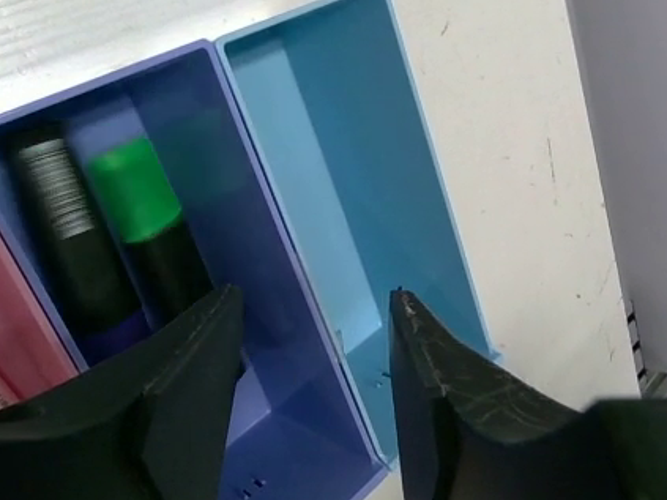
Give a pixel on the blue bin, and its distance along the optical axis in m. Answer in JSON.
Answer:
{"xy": [276, 385], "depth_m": 0.269}

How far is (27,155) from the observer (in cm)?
20.0

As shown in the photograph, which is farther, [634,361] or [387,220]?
[634,361]

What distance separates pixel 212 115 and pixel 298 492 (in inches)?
5.62

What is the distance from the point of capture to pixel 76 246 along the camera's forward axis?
0.687 feet

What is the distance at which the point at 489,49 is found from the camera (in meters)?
0.364

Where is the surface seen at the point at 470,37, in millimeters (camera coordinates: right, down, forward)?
(79, -123, 353)

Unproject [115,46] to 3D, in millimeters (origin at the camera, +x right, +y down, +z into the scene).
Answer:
(-82, -77, 230)

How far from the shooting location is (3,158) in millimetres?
205

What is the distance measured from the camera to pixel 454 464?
7.5 centimetres

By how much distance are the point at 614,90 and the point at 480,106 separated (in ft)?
0.577

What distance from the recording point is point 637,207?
1.676 ft

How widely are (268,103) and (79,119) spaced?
0.081 metres

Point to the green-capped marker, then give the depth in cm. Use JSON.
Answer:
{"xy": [139, 204], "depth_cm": 22.1}

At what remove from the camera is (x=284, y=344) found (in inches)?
9.48

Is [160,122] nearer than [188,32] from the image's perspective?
Yes

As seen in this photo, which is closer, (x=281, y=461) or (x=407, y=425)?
(x=407, y=425)

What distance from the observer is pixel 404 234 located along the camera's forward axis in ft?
0.905

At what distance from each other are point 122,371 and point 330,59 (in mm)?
190
